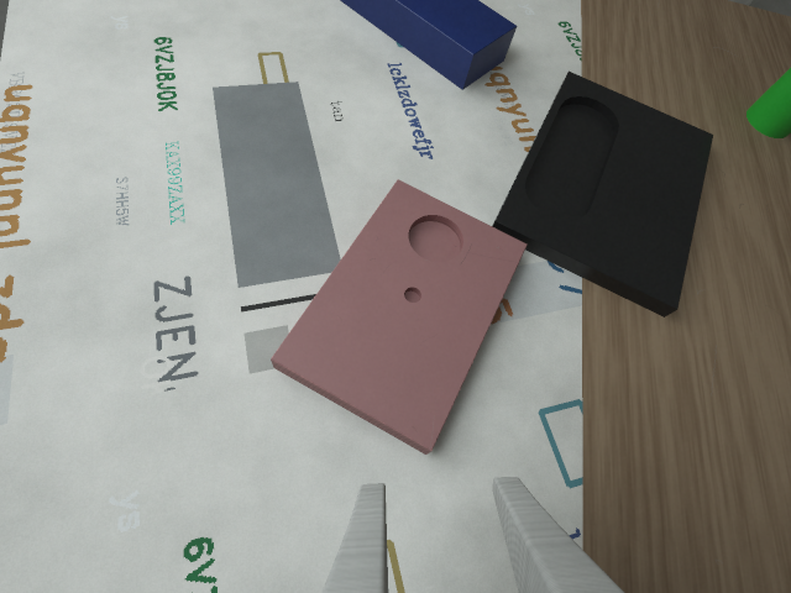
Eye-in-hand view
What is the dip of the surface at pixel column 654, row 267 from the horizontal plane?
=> 0 deg
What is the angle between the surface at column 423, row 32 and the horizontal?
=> 90 deg
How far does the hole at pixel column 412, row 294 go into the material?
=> 0.2 inches
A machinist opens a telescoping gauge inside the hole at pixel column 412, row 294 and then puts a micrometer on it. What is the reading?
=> 0.4 inches
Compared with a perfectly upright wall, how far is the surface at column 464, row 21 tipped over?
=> 90 deg
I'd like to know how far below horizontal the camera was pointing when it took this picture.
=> 63 deg
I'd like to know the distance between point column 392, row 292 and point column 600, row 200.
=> 6.0 inches
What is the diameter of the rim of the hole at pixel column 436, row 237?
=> 1.3 inches
